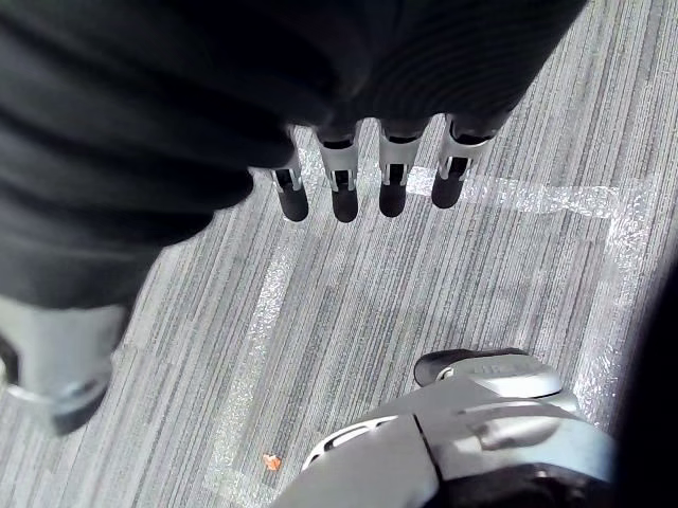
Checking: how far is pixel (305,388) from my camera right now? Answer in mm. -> 568
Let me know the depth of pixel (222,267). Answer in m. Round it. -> 0.64
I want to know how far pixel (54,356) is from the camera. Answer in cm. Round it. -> 9
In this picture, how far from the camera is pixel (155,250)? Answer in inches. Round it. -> 3
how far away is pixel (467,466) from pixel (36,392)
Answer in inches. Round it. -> 6
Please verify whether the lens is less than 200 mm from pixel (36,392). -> Yes
